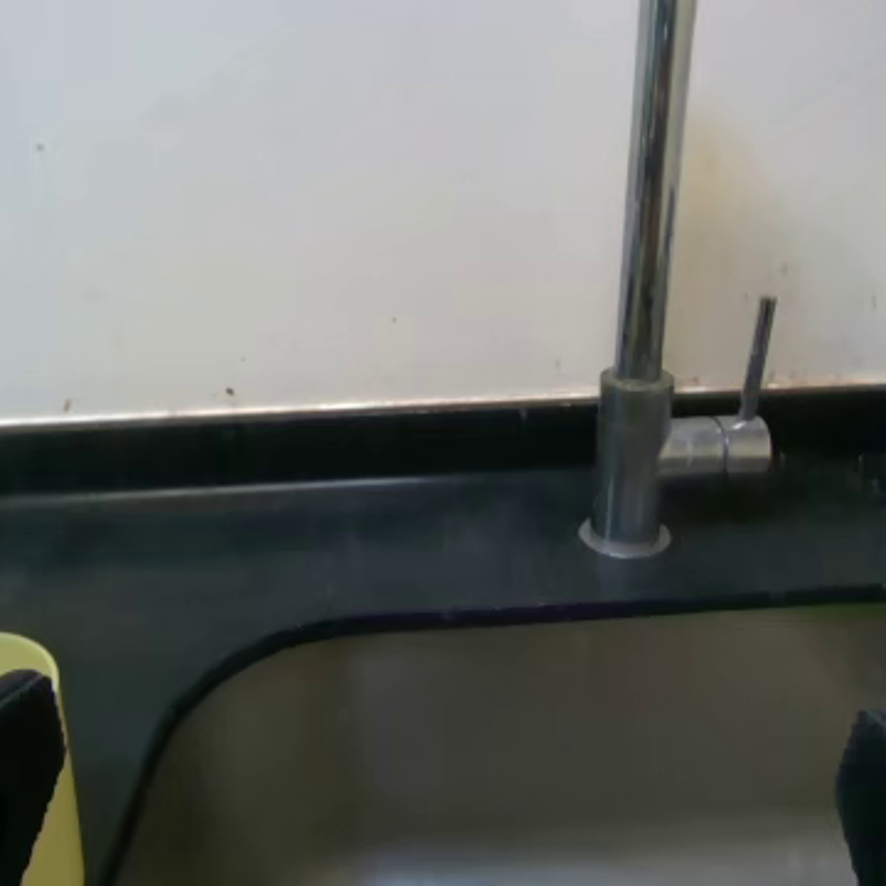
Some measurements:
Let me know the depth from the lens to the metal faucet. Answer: 39.7 cm.
